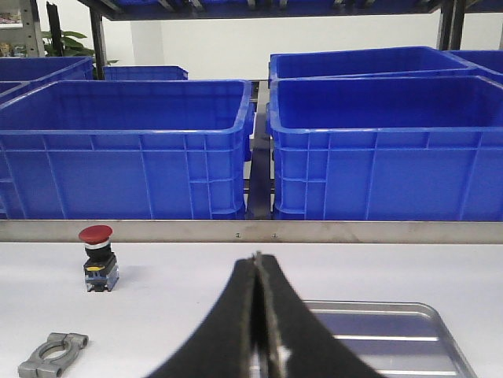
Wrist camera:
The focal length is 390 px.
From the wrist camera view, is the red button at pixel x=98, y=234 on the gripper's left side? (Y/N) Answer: Y
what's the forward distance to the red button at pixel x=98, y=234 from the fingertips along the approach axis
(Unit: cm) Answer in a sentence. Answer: Along where the gripper points, the separation between its tips and the red button at pixel x=98, y=234 is 31.5cm.
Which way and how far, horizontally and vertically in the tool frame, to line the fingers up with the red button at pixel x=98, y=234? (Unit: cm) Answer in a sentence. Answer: Aligning the claw with the red button at pixel x=98, y=234 in the gripper's frame takes 18.6cm to the left and 15.4cm down.
